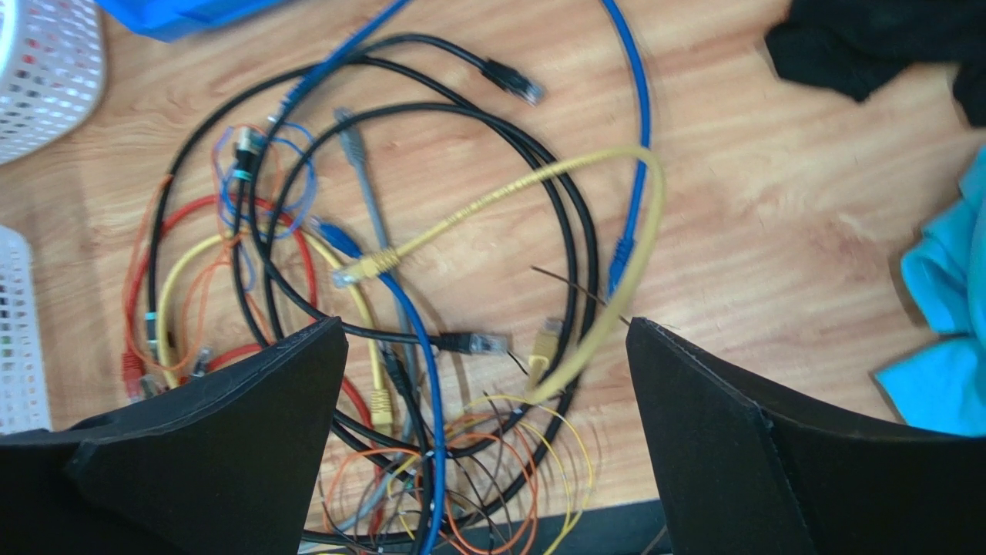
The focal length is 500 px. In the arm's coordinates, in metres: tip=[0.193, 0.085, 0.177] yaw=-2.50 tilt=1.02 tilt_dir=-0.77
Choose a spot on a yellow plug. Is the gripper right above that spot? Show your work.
Yellow plug: pixel (545, 340)
Spot straight below the gripper: (555, 333)
Gap right in the picture ~ -0.006 m
Gap up in the picture ~ -0.004 m
Picture right, in the arm's axes = (cos(yaw), sin(yaw)) = (cos(-2.50), sin(-2.50)) = (-0.801, -0.598)
Picture up, in the arm's axes = (-sin(yaw), cos(yaw)) = (0.598, -0.801)
Move = gap right * picture right + gap up * picture up = -0.006 * (-0.801, -0.598) + (-0.004) * (0.598, -0.801) = (0.002, 0.007) m
Goal = tip + move = (0.193, 0.085) + (0.002, 0.007) = (0.195, 0.092) m
Length of the move = sqrt(0.002**2 + 0.007**2) = 0.007 m
Lined up (within 0.02 m)? 0.007 < 0.02, so yes
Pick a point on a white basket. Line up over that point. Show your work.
White basket: pixel (52, 72)
Spot straight below the gripper: (555, 333)
Gap right in the picture ~ -0.368 m
Gap up in the picture ~ 0.200 m
Picture right, in the arm's axes = (cos(yaw), sin(yaw)) = (cos(-2.50), sin(-2.50)) = (-0.801, -0.598)
Picture up, in the arm's axes = (-sin(yaw), cos(yaw)) = (0.598, -0.801)
Move = gap right * picture right + gap up * picture up = -0.368 * (-0.801, -0.598) + 0.200 * (0.598, -0.801) = (0.414, 0.060) m
Goal = tip + move = (0.193, 0.085) + (0.414, 0.060) = (0.607, 0.145) m
Length of the move = sqrt(0.414**2 + 0.060**2) = 0.418 m
Lined up to begin with (within 0.02 m)? 0.418 >= 0.02, so no
